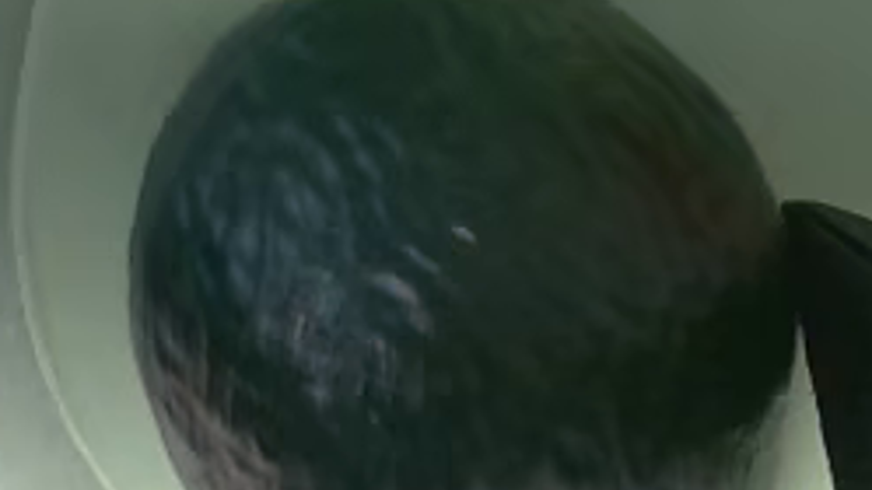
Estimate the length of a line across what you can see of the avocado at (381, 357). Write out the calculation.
Actual size ≈ 5.6 cm
Endpoints: (130, 302), (770, 443)
Size in pixels = √((770 - 130)² + (443 - 302)²) = 655 px
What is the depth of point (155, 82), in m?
0.16
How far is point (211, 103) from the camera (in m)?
0.12
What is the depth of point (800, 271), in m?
0.12
